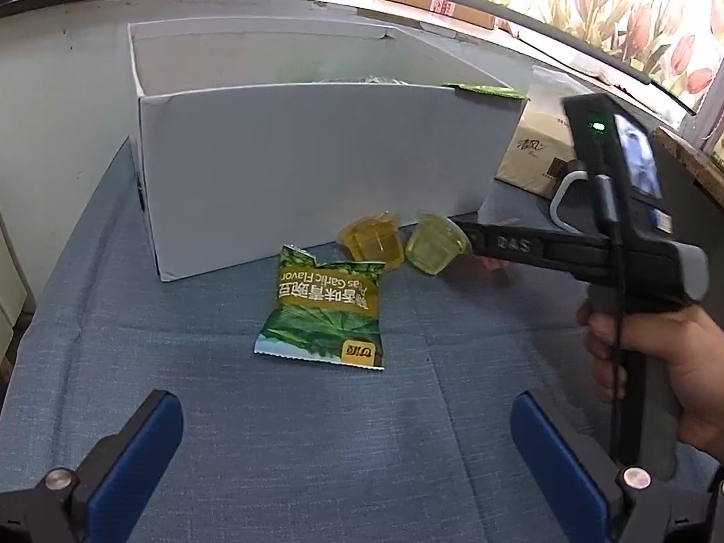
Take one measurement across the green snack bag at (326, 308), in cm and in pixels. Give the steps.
Actual size ≈ 5.8 cm
Edges: (318, 361), (333, 263)
Size in pixels = √((333 − 318)² + (361 − 263)²) = 99 px
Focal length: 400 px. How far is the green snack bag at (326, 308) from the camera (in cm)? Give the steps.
Distance from the camera = focal length × actual size / size in pixels = 400 × 5.8 / 99 = 23.4 cm
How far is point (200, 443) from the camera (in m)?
0.169
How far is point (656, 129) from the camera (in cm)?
57.9
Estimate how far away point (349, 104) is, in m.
0.206
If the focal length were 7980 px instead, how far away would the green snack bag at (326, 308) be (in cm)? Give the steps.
Distance from the camera = focal length × actual size / size in pixels = 7980 × 5.8 / 99 = 467.5 cm
